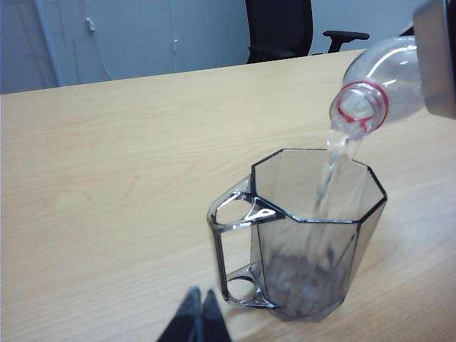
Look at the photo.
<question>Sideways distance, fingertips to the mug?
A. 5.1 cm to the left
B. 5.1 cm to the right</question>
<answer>B</answer>
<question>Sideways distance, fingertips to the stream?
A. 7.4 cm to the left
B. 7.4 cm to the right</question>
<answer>B</answer>
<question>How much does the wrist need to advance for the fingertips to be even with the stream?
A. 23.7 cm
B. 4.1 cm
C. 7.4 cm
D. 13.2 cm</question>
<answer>D</answer>
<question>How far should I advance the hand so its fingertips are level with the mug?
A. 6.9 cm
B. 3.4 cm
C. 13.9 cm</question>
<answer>A</answer>
